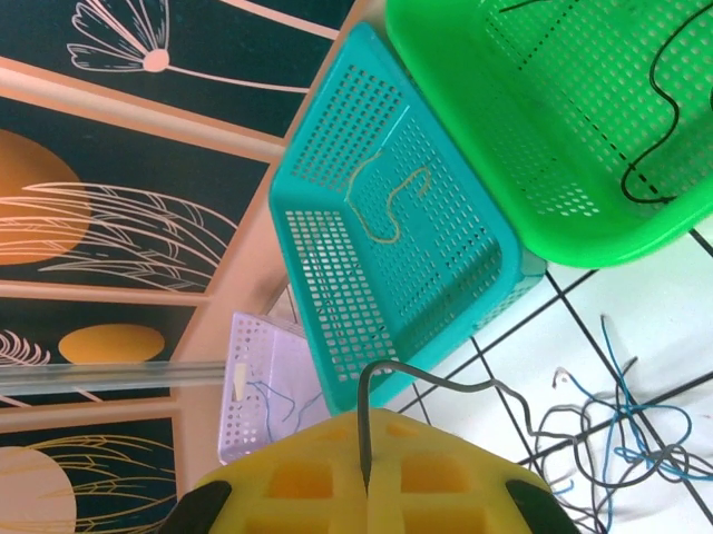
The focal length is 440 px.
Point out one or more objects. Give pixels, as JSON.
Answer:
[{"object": "dark cable", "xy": [446, 385]}]

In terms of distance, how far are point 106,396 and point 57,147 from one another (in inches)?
22.38

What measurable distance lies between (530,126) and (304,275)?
0.29 metres

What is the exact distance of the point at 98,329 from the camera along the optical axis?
0.78 meters

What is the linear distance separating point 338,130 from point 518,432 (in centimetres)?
39.3

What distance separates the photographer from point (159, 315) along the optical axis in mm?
798

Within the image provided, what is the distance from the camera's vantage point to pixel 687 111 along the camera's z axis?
0.967ft

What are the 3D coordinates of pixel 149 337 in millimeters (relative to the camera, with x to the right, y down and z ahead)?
(-398, 128, 845)

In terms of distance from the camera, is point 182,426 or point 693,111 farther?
point 182,426

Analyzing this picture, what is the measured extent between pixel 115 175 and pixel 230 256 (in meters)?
0.23

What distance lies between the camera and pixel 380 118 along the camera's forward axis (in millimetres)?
543

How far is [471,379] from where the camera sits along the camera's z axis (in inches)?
16.90

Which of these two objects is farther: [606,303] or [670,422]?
[606,303]

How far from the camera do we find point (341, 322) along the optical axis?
19.77 inches

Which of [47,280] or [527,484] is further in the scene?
[47,280]

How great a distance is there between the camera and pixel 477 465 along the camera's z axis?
6.7 cm

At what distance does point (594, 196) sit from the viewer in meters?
0.34

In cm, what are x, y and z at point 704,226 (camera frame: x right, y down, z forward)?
(23.0, -3.0, 28.7)
